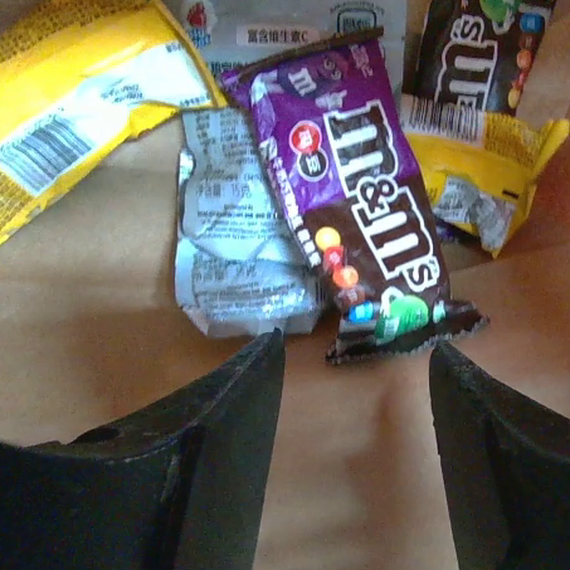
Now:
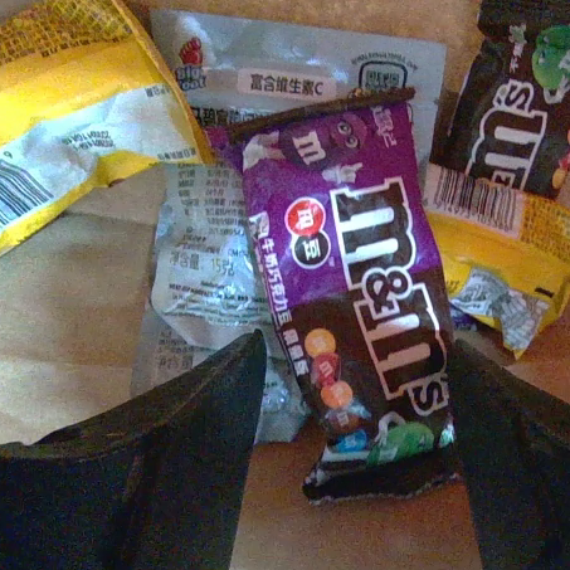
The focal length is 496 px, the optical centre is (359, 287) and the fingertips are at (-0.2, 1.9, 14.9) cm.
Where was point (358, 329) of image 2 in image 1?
[357, 226]
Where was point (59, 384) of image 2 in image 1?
[115, 303]
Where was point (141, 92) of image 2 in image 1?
[162, 49]
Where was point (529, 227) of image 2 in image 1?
[490, 137]
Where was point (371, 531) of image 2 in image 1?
[385, 378]
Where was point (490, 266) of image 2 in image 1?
[461, 172]
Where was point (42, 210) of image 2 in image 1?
[87, 159]
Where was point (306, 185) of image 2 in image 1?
[303, 112]
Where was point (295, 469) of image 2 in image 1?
[317, 348]
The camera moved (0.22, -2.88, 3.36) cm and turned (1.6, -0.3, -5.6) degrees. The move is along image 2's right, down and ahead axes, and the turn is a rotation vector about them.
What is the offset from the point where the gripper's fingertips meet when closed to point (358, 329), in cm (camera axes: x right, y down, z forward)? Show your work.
Same point in image 1: (357, 226)
Lens distortion: small
Without the rotation = (357, 226) rotated by (-1.6, 0.3, 5.6) degrees = (365, 240)
Disparity in y = 240 - 329 = -89 px
Pixels from centre = 240 - 287 = -47 px
Depth = (focal length * move down - pixels from centre * move ahead) / disparity = (496 * (-2.88) - (-47) * 3.36) / (-89) = (-1428.48 - (-157.92)) / (-89) = -1270.56 / (-89) = 14.3 cm
Right of the camera = (x - centre x) * depth / focal length = (358 - 359) * 14.3 / 496 = 0.0 cm
Down from the camera = (y - centre y) * depth / focal length = (329 - 287) * 14.3 / 496 = 1.2 cm
Offset = (right, down, depth) - fingertips = (0.0, 1.2, 14.3) - (-0.2, 1.9, 14.9) = (0.2, -0.7, -0.6) cm
Is that point where the fingertips would close? yes
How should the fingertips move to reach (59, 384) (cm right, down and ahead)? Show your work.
Same point in image 1: (115, 303)
Lens distortion: small
Without the rotation = (115, 303) rotated by (-1.6, 0.3, 5.6) degrees = (117, 293)
Disparity in y = 293 - 384 = -91 px
Pixels from centre = 293 - 287 = 6 px
Depth = (focal length * move down - pixels from centre * move ahead) / disparity = (496 * (-2.88) - 6 * 3.36) / (-91) = (-1428.48 - 20.16) / (-91) = -1448.64 / (-91) = 15.9 cm
Right of the camera ~ -9.8 cm
Down from the camera ~ 3.1 cm
Offset = (right, down, depth) - fingertips = (-9.8, 3.1, 15.9) - (-0.2, 1.9, 14.9) = (-9.6, 1.2, 1.0) cm
Is that point where the fingertips would close? no
